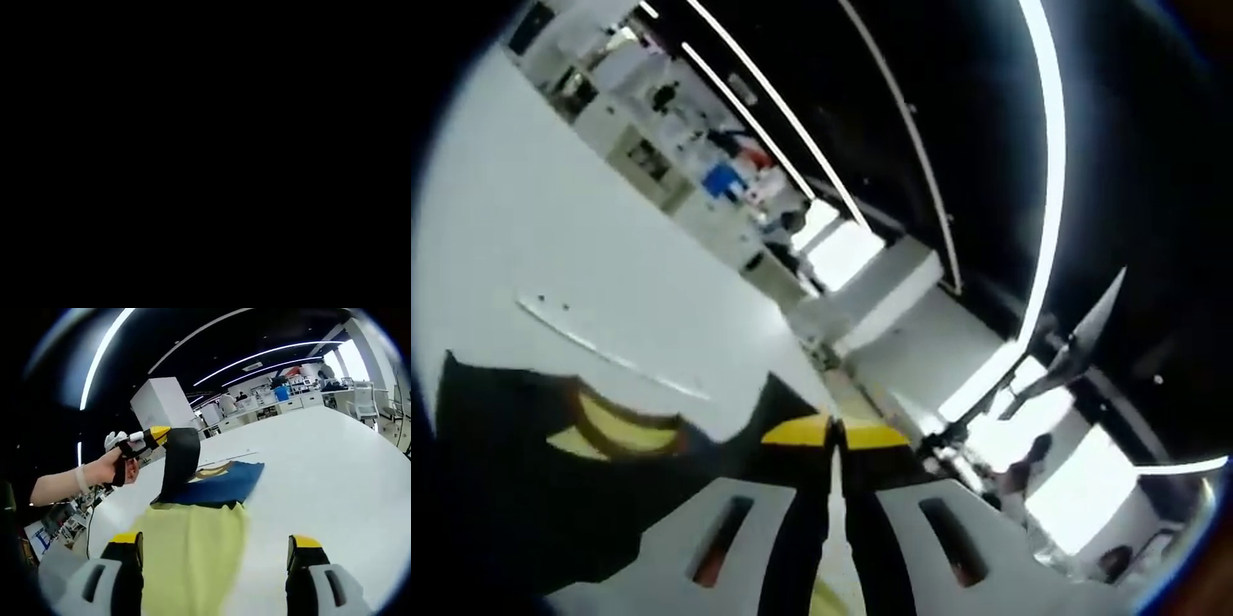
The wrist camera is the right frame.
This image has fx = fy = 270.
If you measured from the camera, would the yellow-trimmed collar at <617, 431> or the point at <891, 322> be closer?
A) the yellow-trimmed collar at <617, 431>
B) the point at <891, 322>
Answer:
A)
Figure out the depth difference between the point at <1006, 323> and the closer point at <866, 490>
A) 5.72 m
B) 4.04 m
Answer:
B)
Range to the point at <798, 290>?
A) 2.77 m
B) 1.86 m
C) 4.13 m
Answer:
A)
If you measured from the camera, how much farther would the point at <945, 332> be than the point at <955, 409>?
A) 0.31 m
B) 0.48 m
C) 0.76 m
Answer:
C)
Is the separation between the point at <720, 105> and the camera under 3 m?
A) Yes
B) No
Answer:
B)
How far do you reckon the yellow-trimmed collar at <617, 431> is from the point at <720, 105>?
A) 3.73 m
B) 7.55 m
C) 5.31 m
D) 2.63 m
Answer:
B)
